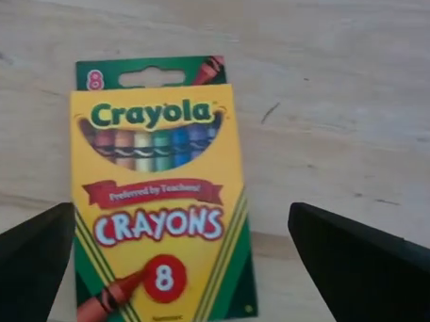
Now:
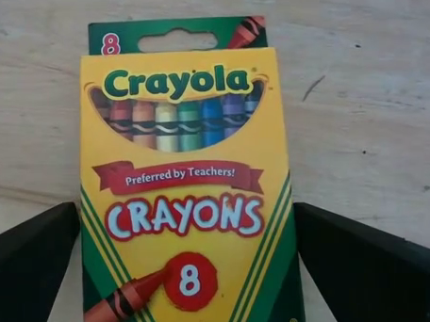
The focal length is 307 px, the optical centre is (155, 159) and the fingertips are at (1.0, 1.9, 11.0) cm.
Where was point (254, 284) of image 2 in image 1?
[216, 279]
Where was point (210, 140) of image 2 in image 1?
[179, 162]
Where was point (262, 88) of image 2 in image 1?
[221, 118]
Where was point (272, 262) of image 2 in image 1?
[231, 260]
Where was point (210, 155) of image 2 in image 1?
[179, 174]
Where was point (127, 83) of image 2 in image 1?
[110, 114]
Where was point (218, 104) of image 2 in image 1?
[185, 132]
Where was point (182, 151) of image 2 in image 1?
[156, 171]
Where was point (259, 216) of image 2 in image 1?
[220, 223]
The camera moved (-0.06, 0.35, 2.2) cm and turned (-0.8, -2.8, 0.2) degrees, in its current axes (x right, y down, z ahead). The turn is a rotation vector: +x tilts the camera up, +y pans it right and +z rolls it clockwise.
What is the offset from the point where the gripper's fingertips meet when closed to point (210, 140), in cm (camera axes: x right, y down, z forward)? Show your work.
In image 1: (179, 162)
Lens distortion: small, but the point shifts too little to triangulate reliably
Depth by eye ≈ 10.4 cm
Right of the camera = (x - centre x) × depth / focal length = (210 - 155) × 10.4 / 307 = 1.9 cm
Down from the camera = (y - centre y) × depth / focal length = (140 - 159) × 10.4 / 307 = -0.6 cm
Offset = (right, down, depth) - fingertips = (1.9, -0.6, 10.4) - (1.0, 1.9, 11.0) = (0.9, -2.5, -0.6) cm
Between the fingers? no
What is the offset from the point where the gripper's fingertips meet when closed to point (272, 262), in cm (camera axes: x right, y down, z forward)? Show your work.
In image 1: (231, 260)
Lens distortion: small
Corrected for the turn = (231, 260) rotated by (0.8, 2.8, -0.2) degrees = (247, 256)
Shift in x = 247 - 272 = -25 px
Pixels from centre = 247 - 155 = 92 px
Depth = (focal length × move right - pixels from centre × move ahead) / shift = (307 × (-0.06) - 92 × 2.2) / (-25) = (-18.42 - 202.4) / (-25) = -220.82 / (-25) = 8.8 cm
Right of the camera = (x - centre x) × depth / focal length = (272 - 155) × 8.8 / 307 = 3.4 cm
Down from the camera = (y - centre y) × depth / focal length = (262 - 159) × 8.8 / 307 = 3.0 cm
Offset = (right, down, depth) - fingertips = (3.4, 3.0, 8.8) - (1.0, 1.9, 11.0) = (2.4, 1.1, -2.2) cm
Between the fingers? maybe
